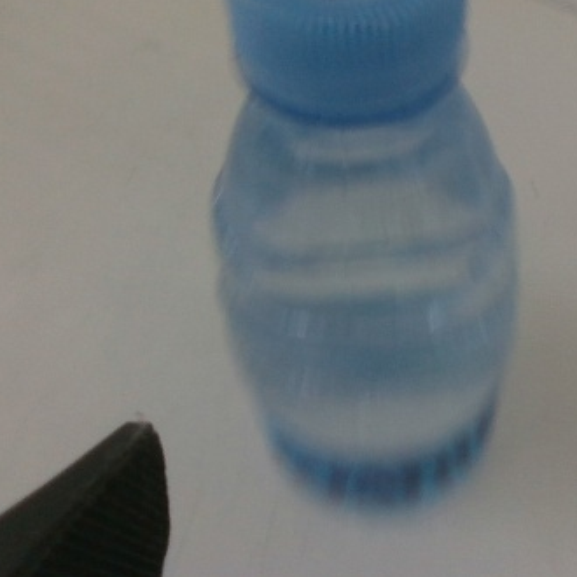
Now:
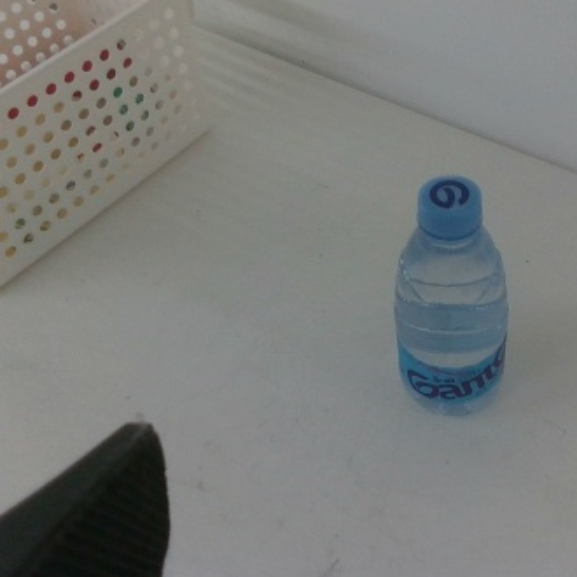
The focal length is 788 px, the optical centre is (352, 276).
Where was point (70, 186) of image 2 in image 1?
out of view
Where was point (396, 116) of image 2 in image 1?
out of view
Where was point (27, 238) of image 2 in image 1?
out of view
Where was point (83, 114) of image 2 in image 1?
out of view
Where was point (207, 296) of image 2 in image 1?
out of view
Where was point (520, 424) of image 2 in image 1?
[532, 563]
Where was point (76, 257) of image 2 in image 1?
out of view
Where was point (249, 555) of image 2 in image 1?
out of view
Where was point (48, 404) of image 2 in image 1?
out of view
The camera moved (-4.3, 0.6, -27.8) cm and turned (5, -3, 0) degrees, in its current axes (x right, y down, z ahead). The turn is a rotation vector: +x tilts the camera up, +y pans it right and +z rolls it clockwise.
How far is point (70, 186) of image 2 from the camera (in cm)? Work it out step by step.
Same point in image 1: out of view, so can't triangulate
Depth: about 58.3 cm
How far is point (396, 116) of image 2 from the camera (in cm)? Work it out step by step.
Same point in image 1: out of view, so can't triangulate
Depth: about 68.2 cm
